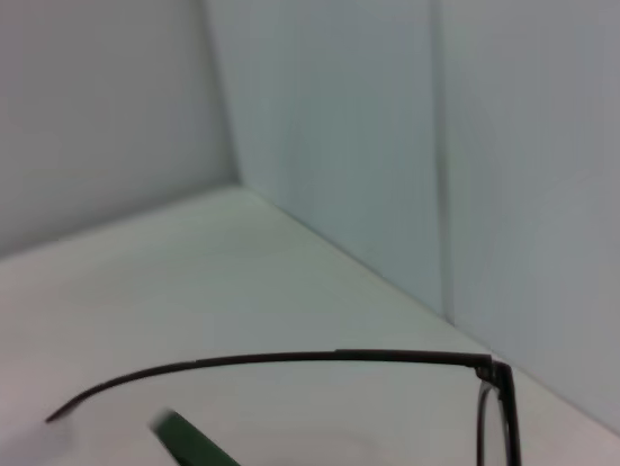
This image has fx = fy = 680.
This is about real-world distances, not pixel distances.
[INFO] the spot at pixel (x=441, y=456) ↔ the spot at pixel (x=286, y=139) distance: 40 centimeters.
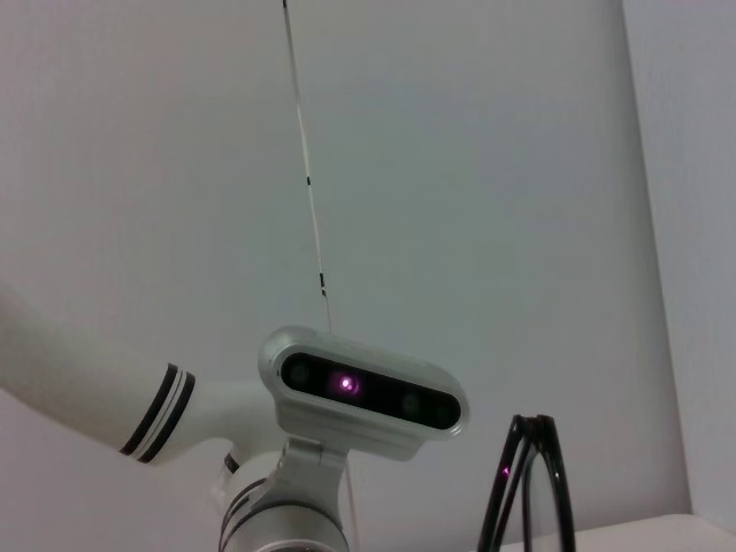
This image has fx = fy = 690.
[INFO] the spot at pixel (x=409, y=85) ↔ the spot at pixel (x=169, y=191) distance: 26 centimeters.
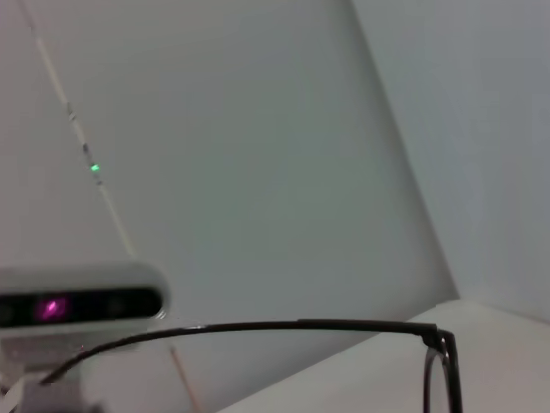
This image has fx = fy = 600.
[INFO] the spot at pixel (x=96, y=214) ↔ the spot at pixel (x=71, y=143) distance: 8 centimeters.
